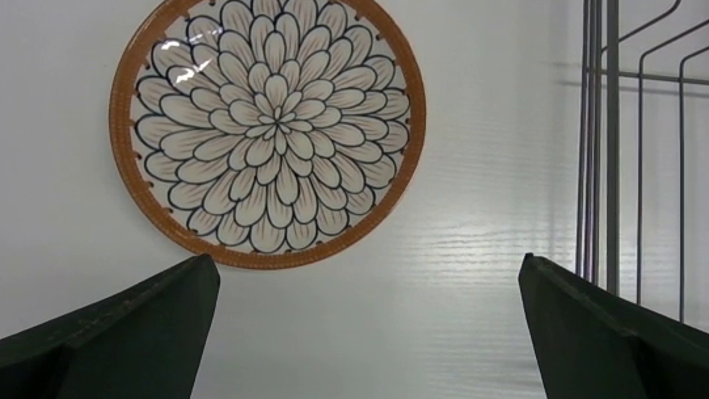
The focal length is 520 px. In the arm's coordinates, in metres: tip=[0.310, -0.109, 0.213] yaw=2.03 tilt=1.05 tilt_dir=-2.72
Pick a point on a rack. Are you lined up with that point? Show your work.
Rack: at (691, 58)
Where the gripper would land, going straight down: (356, 286)
Offset right in the picture ≈ 0.251 m
Offset up in the picture ≈ 0.166 m
Picture right, in the arm's axes = (cos(yaw), sin(yaw)) = (cos(2.03), sin(2.03)) = (-0.443, 0.896)
Picture up, in the arm's axes = (-sin(yaw), cos(yaw)) = (-0.896, -0.443)
Move = offset right · picture right + offset up · picture up = 0.251 · (-0.443, 0.896) + 0.166 · (-0.896, -0.443) = (-0.260, 0.151) m
Goal = tip + move = (0.310, -0.109) + (-0.260, 0.151) = (0.050, 0.042) m
Length of the move = √((-0.260)² + 0.151²) = 0.301 m
Lined up (within 0.02 m)? 0.301 ≥ 0.02, so no
